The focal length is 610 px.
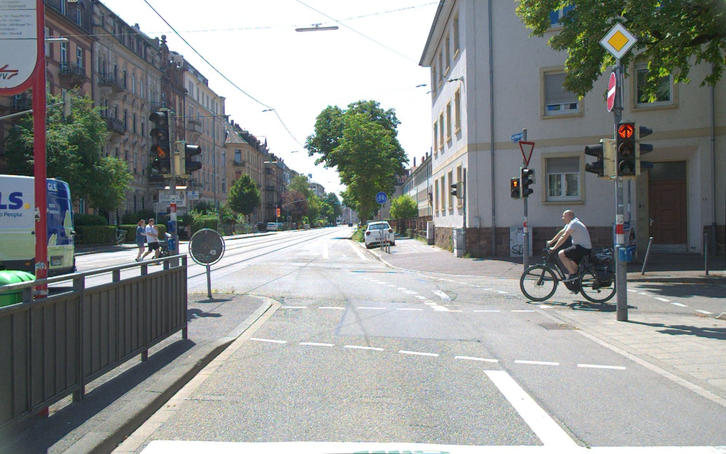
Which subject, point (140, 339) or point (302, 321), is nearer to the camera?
point (140, 339)

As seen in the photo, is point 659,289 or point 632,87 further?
point 632,87

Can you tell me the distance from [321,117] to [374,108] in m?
5.56

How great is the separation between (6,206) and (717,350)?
44.7 feet

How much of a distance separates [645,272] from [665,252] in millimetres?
4966

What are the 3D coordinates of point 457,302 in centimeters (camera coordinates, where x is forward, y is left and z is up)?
(1206, -175, -149)

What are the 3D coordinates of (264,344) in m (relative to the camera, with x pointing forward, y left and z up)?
(7.83, 1.34, -1.48)

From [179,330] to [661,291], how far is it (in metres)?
10.1

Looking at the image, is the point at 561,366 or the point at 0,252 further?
the point at 0,252

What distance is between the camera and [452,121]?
89.1ft

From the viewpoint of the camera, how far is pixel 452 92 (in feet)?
88.8

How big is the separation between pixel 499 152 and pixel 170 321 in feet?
58.7

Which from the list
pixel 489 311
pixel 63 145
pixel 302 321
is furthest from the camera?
pixel 63 145

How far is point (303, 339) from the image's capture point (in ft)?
27.0

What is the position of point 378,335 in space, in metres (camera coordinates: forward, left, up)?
(8.52, -0.13, -1.49)

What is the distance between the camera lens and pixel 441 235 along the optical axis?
1227 inches

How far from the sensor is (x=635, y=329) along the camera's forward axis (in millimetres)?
8950

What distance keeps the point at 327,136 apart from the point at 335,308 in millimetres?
50342

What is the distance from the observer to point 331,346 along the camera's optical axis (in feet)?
25.1

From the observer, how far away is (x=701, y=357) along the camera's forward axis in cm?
708

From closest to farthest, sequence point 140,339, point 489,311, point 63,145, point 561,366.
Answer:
point 140,339 → point 561,366 → point 489,311 → point 63,145

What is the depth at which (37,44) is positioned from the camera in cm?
436

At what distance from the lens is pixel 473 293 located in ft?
44.0
